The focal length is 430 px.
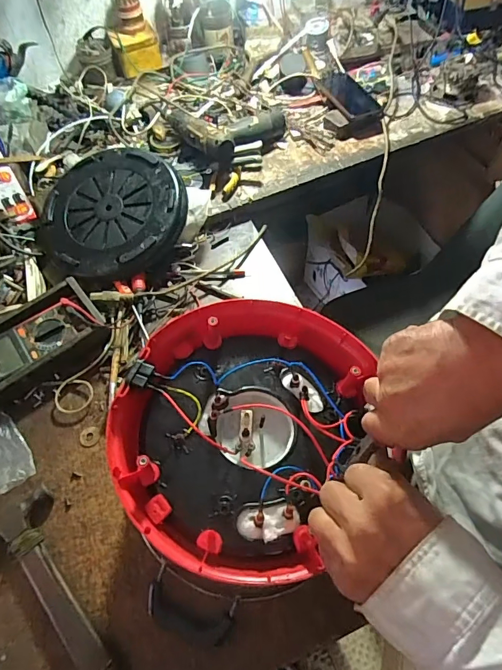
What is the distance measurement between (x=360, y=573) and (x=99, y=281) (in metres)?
0.577

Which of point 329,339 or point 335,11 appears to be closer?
point 329,339

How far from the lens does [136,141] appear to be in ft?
2.891

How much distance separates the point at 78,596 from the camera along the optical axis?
478 mm

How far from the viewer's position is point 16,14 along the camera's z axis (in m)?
0.887

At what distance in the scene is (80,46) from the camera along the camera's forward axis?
0.962m

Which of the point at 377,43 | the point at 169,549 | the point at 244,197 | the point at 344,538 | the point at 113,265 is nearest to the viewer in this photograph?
the point at 344,538

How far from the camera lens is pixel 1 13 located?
0.878 meters

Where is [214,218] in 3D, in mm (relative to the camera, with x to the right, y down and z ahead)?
(-67, -212, 778)

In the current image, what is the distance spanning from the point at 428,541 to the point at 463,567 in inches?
0.94

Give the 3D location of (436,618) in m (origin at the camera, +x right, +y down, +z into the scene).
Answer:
(0.112, 0.171, 0.258)

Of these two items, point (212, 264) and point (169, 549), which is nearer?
point (169, 549)

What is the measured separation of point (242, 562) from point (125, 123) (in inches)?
33.92

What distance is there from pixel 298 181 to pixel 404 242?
0.755 m

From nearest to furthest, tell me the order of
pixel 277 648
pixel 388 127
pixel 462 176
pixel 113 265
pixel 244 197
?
1. pixel 277 648
2. pixel 113 265
3. pixel 244 197
4. pixel 388 127
5. pixel 462 176

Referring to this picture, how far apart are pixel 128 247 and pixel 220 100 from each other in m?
0.463

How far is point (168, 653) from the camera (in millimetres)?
445

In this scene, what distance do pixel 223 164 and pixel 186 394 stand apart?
518mm

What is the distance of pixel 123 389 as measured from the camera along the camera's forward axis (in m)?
0.393

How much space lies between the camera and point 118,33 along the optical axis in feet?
3.115

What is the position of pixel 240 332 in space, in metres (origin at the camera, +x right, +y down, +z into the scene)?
(-0.012, -0.003, 0.472)

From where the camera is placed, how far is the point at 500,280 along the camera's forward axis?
279 mm

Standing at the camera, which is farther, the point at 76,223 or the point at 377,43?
the point at 377,43
